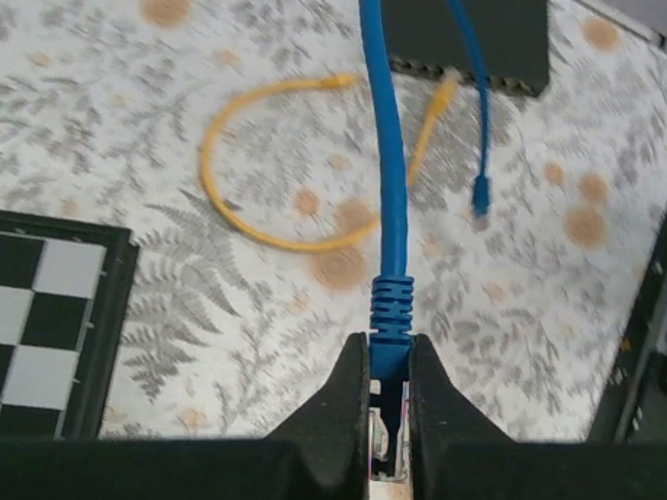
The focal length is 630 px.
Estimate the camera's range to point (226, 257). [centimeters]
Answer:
Around 48.1 centimeters.
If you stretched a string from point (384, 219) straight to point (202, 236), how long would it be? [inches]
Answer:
About 14.2 inches, straight-line.
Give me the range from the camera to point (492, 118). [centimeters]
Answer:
That's 55.1 centimeters.
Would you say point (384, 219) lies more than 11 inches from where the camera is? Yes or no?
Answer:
no
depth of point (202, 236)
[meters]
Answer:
Depth: 0.485 meters.
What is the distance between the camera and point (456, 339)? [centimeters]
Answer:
About 47.8 centimeters from the camera.
